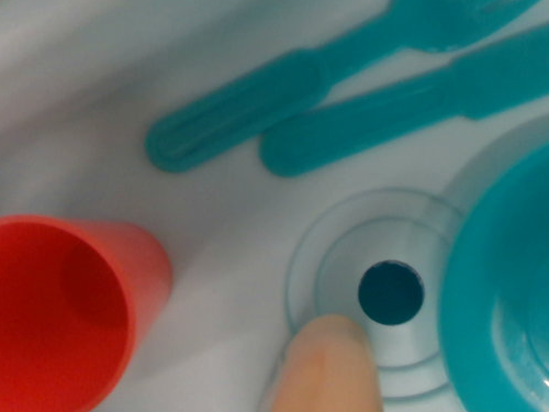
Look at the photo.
Input: Taking depth into account, what's the distance between the red cup seen at 42,322 and the detergent seen at 322,392?
Output: My estimate is 7.4 cm.
Input: Could you figure out which of the teal fork seen at 334,52 and the detergent seen at 322,392 is farther away?
Output: The teal fork, by depth.
Input: Find the distance between the red cup seen at 42,322 and the camera.
Output: Maybe 16.7 cm.
Input: Report the point-to-point distance between the teal bowl seen at 530,299 and the teal fork seen at 334,52.
Output: It comes to 8.1 cm.
